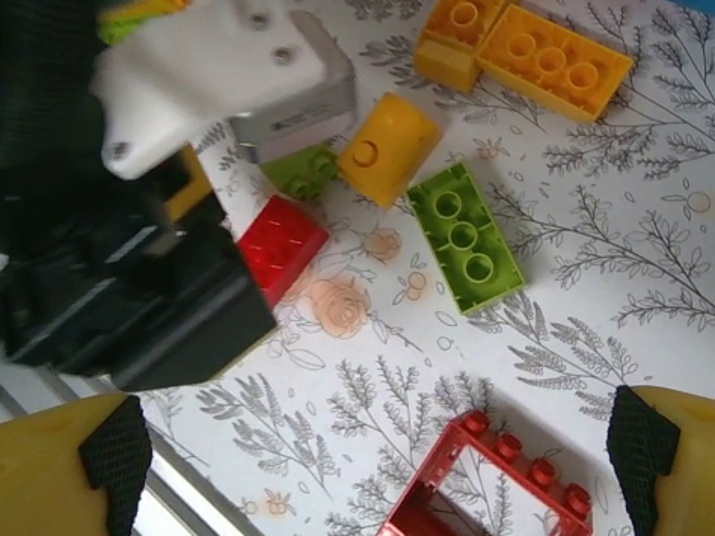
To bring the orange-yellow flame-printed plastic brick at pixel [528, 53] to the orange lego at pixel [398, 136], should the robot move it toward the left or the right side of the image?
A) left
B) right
A
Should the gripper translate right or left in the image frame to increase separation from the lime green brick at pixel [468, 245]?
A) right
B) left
B
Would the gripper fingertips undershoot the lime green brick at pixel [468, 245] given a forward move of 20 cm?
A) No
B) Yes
A
